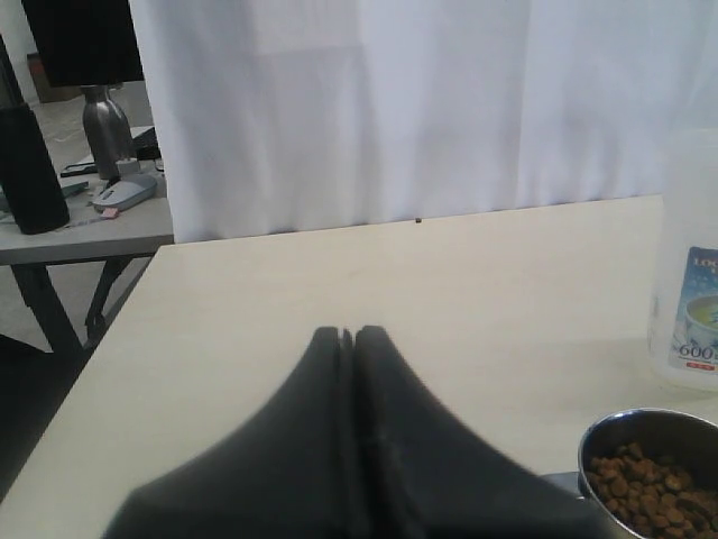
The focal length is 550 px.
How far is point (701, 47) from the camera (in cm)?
62.2
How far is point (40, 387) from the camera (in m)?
0.60
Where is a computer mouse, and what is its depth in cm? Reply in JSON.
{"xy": [136, 188], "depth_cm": 93.1}
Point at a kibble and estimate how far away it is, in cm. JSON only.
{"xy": [652, 494], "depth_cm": 25.9}
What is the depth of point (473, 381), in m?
0.42
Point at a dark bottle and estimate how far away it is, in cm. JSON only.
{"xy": [28, 179], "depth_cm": 79.9}
